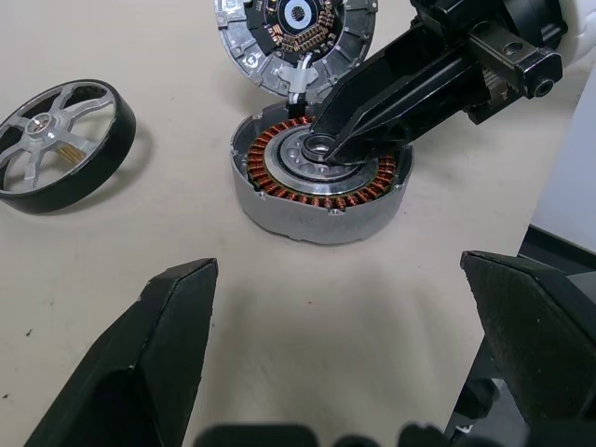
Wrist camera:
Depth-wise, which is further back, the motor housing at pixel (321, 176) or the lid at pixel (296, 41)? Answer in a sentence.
Checking the motor housing at pixel (321, 176) against the lid at pixel (296, 41), the farther from the camera turns out to be the lid.
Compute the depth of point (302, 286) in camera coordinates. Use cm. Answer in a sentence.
Looking through the camera, point (302, 286) is about 16.0 centimetres away.
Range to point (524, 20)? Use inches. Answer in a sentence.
The z-distance from the camera to point (524, 20) is 5.3 inches.
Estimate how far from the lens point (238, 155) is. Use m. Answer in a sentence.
Point (238, 155) is at a depth of 0.183 metres.
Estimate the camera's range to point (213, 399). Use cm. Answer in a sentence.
From the lens, point (213, 399) is about 13.0 centimetres away.
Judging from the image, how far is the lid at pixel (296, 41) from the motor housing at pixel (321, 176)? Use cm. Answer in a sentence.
The lid at pixel (296, 41) and the motor housing at pixel (321, 176) are 8.4 centimetres apart.
